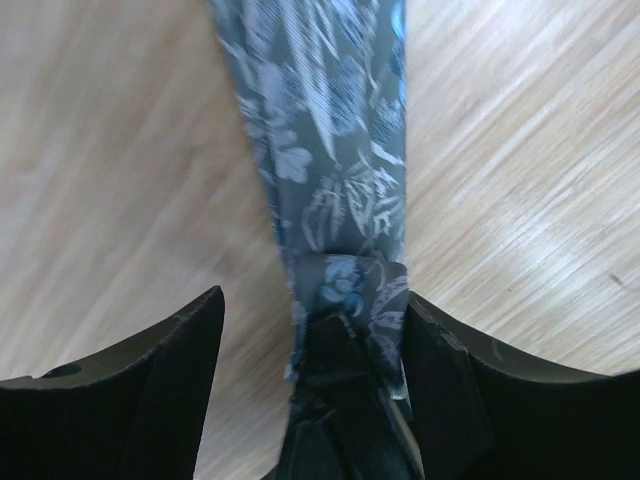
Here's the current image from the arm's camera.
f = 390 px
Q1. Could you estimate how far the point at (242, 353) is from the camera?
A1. Roughly 182 millimetres.

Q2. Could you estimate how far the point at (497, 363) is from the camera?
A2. Roughly 72 millimetres.

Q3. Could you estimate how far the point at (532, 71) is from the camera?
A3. Roughly 125 millimetres.

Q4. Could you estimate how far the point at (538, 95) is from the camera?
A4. Roughly 129 millimetres.

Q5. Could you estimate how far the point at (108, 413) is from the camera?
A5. Roughly 64 millimetres.

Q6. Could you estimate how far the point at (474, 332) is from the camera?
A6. Roughly 94 millimetres.

